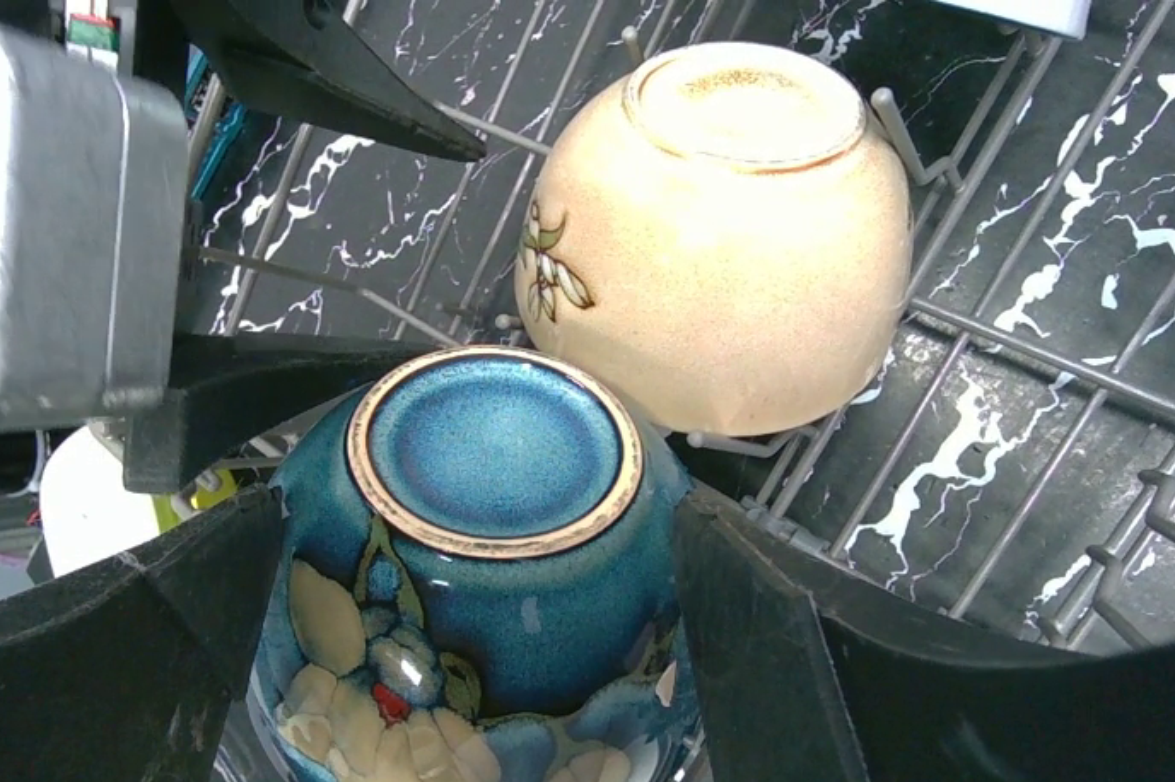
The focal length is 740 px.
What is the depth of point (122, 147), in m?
0.09
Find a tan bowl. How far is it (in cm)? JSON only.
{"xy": [719, 239], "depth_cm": 17.1}
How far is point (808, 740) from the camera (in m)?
0.08
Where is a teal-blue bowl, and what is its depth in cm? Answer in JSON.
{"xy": [489, 513], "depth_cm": 13.8}
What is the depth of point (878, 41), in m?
0.27
